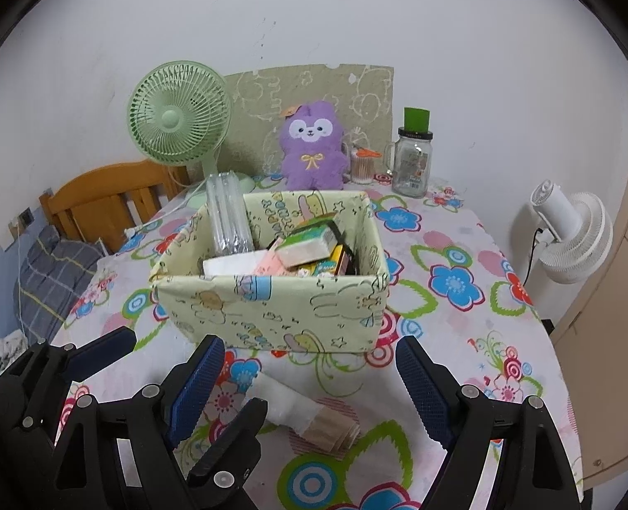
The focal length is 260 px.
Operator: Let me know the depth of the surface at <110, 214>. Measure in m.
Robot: About 0.714 m from the camera.
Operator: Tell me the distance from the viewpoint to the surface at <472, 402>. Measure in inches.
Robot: Depth: 2.4 in.
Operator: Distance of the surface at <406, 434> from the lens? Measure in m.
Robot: Maybe 0.159 m.
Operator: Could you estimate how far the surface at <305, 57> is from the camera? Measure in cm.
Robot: It's about 45.6 cm away.
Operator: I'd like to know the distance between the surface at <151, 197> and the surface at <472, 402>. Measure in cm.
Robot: It's about 86.1 cm.
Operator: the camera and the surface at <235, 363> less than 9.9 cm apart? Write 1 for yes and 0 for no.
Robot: 0
